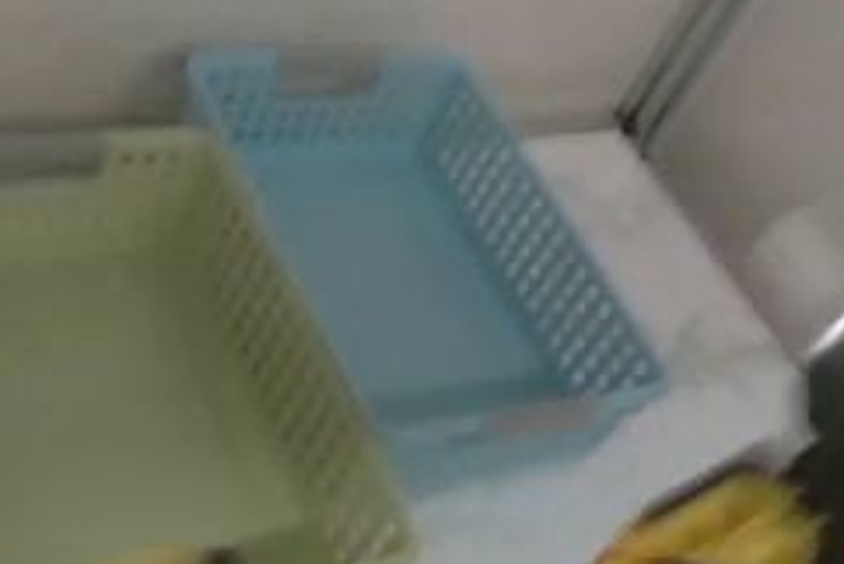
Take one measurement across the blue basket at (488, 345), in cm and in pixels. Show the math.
Actual span ≈ 30.2 cm
Opposite edges: (324, 55), (553, 461)
Span in the image = √((553 - 324)² + (461 - 55)²) = 466 px
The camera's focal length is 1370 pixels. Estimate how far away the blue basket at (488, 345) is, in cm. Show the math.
Depth = focal length × actual span / span in the image = 1370 × 30.2 / 466 = 88.8 cm
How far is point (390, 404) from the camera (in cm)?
80.9
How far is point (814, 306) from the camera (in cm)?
28.9
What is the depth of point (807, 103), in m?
1.04
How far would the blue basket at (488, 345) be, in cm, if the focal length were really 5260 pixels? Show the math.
Depth = focal length × actual span / span in the image = 5260 × 30.2 / 466 = 340.9 cm
